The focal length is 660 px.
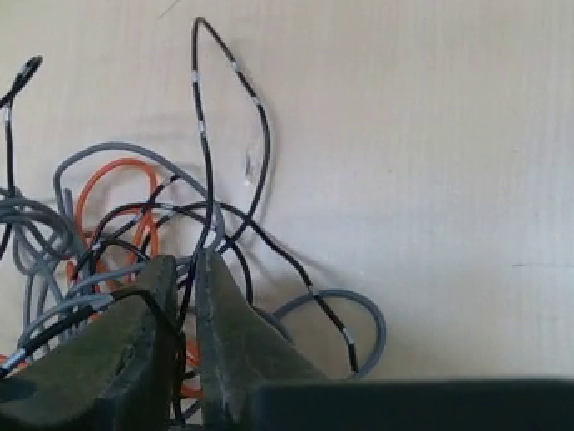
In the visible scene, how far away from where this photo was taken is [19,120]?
0.665ft

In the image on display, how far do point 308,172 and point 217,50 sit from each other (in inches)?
1.80

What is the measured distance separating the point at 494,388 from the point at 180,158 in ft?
0.51

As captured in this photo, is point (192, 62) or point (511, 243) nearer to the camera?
point (511, 243)

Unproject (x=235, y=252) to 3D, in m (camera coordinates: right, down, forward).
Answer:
(-0.014, 0.009, 0.174)

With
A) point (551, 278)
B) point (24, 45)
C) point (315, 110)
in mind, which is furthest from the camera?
point (24, 45)

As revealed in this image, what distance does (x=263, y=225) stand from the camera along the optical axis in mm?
175

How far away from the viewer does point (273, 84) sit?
17.9 centimetres

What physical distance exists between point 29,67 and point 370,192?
0.379 feet

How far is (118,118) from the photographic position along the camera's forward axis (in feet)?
0.63

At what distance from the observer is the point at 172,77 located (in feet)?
0.62

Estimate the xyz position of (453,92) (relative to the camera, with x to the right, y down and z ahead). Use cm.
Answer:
(4.0, -3.0, 16.6)

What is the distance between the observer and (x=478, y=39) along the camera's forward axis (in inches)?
6.54

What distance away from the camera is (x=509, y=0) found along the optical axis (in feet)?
0.54

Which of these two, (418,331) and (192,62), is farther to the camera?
(192,62)

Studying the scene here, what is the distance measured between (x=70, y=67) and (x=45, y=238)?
0.181 feet

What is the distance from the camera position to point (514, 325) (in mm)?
155
